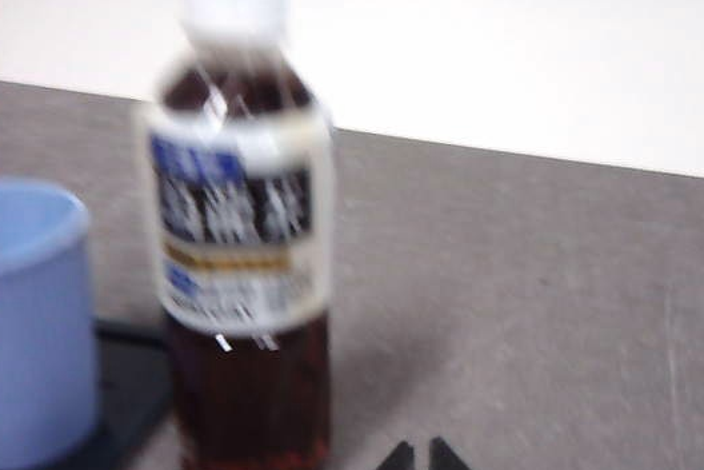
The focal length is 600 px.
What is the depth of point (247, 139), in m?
0.17
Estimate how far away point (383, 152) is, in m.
0.65
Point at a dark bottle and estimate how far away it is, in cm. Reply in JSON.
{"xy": [244, 265], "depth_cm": 19.2}
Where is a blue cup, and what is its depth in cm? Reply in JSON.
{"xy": [28, 325], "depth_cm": 22.2}
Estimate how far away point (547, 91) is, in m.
0.65
